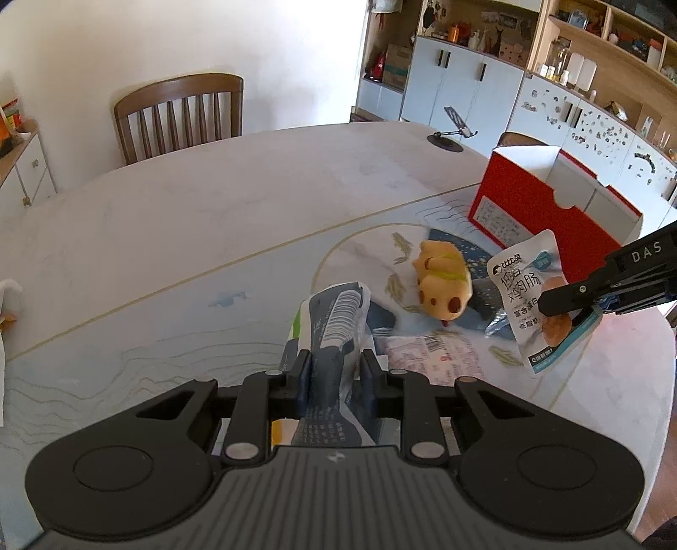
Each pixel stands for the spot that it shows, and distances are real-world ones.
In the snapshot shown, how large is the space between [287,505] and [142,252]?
319mm

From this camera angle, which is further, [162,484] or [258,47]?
[258,47]

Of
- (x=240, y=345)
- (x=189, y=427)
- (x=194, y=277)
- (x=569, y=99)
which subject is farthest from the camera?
(x=569, y=99)

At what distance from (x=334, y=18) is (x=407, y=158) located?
928 mm

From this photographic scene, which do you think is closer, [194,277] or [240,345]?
[240,345]

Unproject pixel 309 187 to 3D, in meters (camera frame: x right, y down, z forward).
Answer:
(-0.034, -0.123, 0.401)

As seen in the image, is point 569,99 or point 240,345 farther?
point 569,99

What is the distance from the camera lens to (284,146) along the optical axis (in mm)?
483

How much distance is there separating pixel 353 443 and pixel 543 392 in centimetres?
22.0

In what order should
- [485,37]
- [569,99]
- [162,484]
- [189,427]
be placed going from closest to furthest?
[162,484] < [189,427] < [569,99] < [485,37]

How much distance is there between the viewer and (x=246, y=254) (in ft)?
0.993

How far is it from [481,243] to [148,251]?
386mm

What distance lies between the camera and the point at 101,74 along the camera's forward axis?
0.621 metres

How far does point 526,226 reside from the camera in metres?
0.322

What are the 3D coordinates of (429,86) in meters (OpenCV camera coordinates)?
(0.747, -1.555, 2.096)

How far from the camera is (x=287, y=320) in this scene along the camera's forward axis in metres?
0.256

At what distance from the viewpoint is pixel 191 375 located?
210 mm

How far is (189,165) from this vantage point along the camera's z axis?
1.366 ft

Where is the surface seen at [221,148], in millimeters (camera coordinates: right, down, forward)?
(-186, -219, 462)

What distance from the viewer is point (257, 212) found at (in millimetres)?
352

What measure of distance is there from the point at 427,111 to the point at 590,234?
95.61 inches

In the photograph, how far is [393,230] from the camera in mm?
357

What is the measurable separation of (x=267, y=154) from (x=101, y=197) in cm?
26.3
